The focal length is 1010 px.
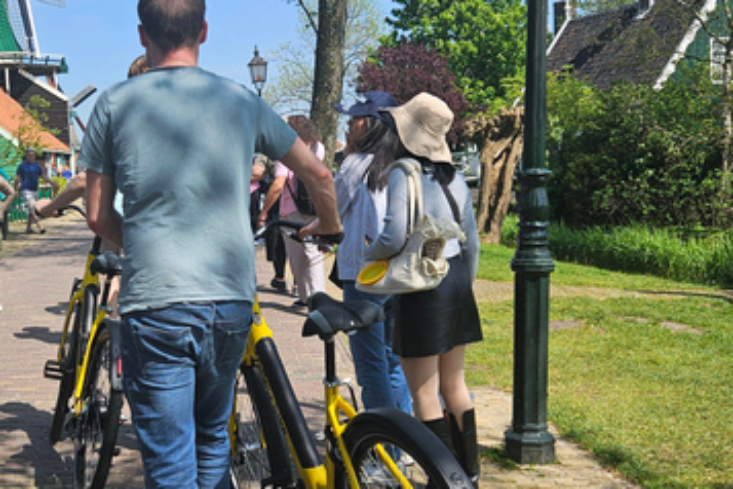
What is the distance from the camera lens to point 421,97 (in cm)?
444

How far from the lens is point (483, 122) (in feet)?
70.1

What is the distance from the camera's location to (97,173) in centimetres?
310

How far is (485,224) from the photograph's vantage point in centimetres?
2131

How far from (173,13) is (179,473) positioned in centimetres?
140

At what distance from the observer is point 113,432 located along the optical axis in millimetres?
4307

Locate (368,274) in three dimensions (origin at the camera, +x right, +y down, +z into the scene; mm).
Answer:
(1, 120, 4255)

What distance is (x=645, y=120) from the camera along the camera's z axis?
19.1m

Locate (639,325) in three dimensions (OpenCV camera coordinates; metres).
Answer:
(2.48, 0.73, 9.86)

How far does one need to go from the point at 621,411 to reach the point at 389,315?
6.26ft

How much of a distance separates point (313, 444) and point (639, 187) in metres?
16.6

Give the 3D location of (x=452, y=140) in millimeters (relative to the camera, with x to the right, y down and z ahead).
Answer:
(2201, -2734, 26869)

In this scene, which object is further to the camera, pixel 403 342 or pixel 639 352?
pixel 639 352

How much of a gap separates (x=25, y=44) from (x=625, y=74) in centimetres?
3817

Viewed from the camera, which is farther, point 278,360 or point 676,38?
point 676,38

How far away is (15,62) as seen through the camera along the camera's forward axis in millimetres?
53387

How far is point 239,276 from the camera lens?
9.99 ft

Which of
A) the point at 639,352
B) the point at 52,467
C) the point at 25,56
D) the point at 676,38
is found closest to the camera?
the point at 52,467

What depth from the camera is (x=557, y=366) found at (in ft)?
26.2

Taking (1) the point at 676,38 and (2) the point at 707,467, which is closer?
(2) the point at 707,467

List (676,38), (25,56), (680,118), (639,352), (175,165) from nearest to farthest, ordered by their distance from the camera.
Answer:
(175,165) → (639,352) → (680,118) → (676,38) → (25,56)

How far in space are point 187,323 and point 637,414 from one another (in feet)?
14.0

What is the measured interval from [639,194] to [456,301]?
1537 cm
